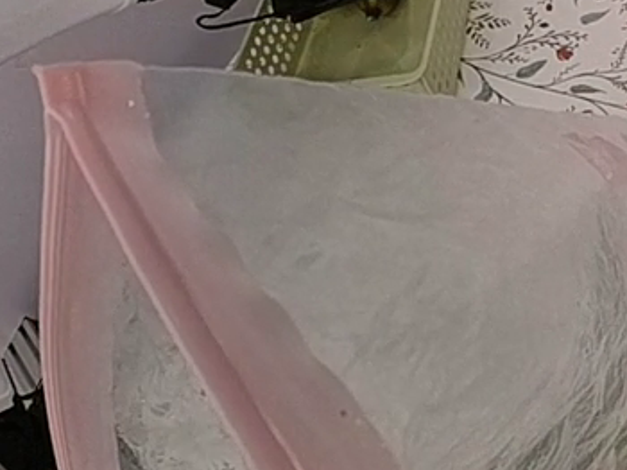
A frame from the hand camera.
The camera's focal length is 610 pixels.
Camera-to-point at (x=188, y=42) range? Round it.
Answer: 0.74m
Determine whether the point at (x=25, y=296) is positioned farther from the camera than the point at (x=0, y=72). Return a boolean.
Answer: true
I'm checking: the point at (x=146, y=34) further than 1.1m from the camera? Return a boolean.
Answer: false
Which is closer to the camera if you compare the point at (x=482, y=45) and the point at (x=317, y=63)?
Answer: the point at (x=482, y=45)
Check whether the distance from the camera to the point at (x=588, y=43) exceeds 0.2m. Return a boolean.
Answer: true
